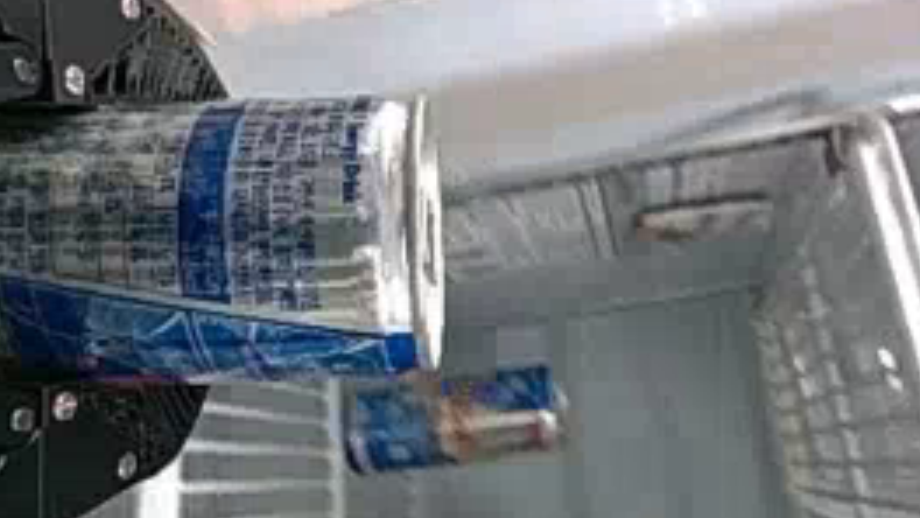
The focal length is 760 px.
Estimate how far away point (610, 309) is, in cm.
59.3
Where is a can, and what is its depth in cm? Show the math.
Location: (180, 243)
Edge pixels: (132, 109), (140, 374)
Apparent size = sqrt((140 - 132)**2 + (374 - 109)**2) = 265 px
Real size ~ 4.8 cm
Depth = focal length * real size / apparent size = 760 * 4.8 / 265 = 13.8 cm
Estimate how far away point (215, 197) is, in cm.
13.0
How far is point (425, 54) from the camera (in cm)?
25.6
